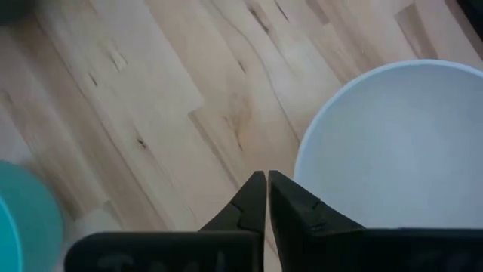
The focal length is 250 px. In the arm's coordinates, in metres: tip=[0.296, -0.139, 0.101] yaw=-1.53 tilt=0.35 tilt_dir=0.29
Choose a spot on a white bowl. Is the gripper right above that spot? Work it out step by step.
White bowl: at (389, 163)
Going straight down, the gripper lands at: (265, 155)
Offset right in the picture ≈ 0.100 m
Offset up in the picture ≈ -0.005 m
Picture right, in the arm's axes = (cos(yaw), sin(yaw)) = (cos(-1.53), sin(-1.53)) = (0.041, -0.999)
Picture up, in the arm's axes = (-sin(yaw), cos(yaw)) = (0.999, 0.041)
Move = offset right * picture right + offset up * picture up = 0.100 * (0.041, -0.999) + (-0.005) * (0.999, 0.041) = (-0.001, -0.100) m
New position = tip + move = (0.296, -0.139) + (-0.001, -0.100) = (0.295, -0.239) m
Distance to move = sqrt((-0.001)^2 + (-0.100)^2) = 0.100 m
Lined up (within 0.02 m)? 0.100 >= 0.02, so no
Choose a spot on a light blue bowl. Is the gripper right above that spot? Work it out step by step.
Light blue bowl: at (31, 218)
Going straight down, the gripper lands at: (265, 155)
Offset right in the picture ≈ -0.181 m
Offset up in the picture ≈ -0.047 m
Picture right, in the arm's axes = (cos(yaw), sin(yaw)) = (cos(-1.53), sin(-1.53)) = (0.041, -0.999)
Picture up, in the arm's axes = (-sin(yaw), cos(yaw)) = (0.999, 0.041)
Move = offset right * picture right + offset up * picture up = -0.181 * (0.041, -0.999) + (-0.047) * (0.999, 0.041) = (-0.054, 0.179) m
New position = tip + move = (0.296, -0.139) + (-0.054, 0.179) = (0.242, 0.040) m
Distance to move = sqrt((-0.054)^2 + 0.179^2) = 0.187 m
Lined up (within 0.02 m)? 0.187 >= 0.02, so no
